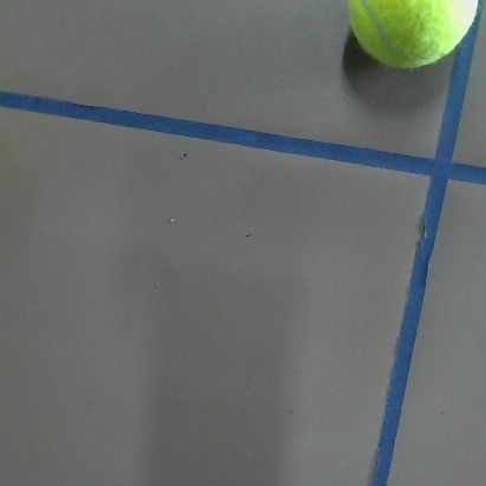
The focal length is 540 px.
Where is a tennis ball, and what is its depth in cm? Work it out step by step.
Pixel: (407, 34)
Edges: (354, 34), (465, 34)
Size in the image = 465 - 354 = 111 px
Actual size ≈ 5.8 cm
Depth = focal length * actual size / size in the image = 540 * 5.8 / 111 = 28.2 cm
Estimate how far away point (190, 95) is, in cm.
34.4
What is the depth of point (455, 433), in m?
0.338
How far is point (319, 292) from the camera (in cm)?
34.2
